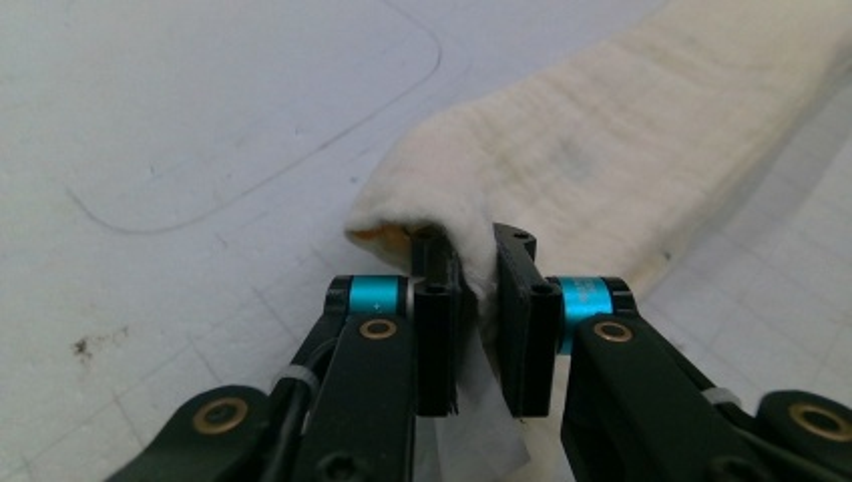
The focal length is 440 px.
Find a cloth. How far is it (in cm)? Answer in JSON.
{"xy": [599, 155], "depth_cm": 13.8}
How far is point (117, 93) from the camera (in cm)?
15.7
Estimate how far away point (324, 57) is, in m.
0.17
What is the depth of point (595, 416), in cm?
6.6
